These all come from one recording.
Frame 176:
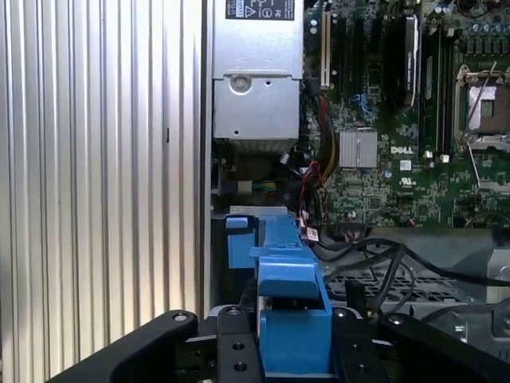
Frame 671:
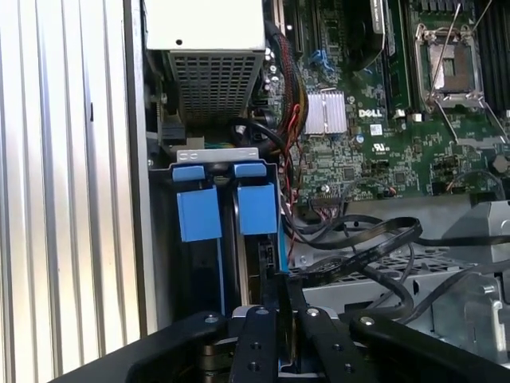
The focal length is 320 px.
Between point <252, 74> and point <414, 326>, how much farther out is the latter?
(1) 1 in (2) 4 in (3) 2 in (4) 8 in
(3)

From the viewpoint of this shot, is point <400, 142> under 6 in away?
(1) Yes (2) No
(2)

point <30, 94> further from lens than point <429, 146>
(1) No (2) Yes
(1)

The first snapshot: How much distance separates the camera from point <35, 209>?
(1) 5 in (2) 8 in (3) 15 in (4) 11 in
(3)

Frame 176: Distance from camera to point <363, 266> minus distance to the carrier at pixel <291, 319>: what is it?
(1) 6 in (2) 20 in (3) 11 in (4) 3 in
(3)

